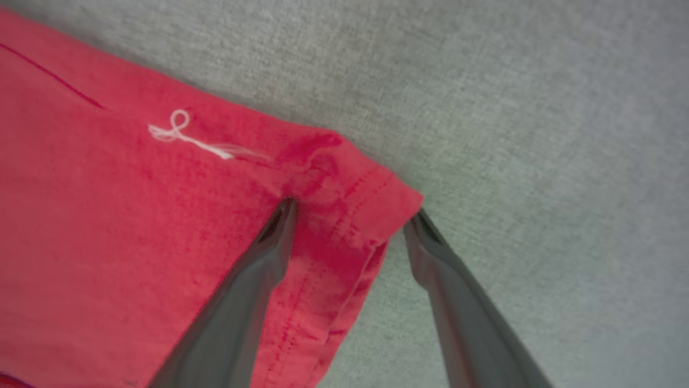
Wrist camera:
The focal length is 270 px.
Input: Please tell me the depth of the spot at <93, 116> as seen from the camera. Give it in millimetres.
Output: 81
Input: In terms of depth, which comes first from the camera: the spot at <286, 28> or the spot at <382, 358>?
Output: spot at <286, 28>
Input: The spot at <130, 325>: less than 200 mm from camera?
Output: Yes.
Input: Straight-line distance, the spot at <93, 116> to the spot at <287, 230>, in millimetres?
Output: 71
